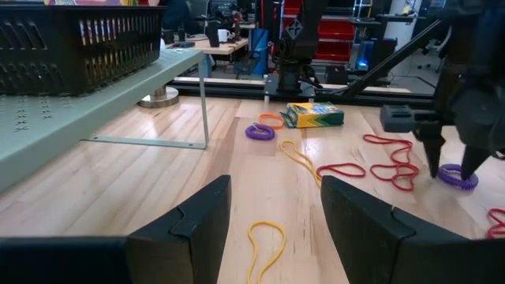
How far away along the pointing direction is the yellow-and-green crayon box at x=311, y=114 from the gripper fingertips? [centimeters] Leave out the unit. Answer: 38.5
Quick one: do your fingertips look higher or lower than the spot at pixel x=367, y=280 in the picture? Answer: higher
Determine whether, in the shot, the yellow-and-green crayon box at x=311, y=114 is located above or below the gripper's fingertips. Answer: above
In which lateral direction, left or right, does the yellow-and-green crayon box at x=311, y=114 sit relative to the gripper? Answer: right
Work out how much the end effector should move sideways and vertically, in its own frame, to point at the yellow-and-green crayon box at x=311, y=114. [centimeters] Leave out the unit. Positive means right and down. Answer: (9.7, 5.9)
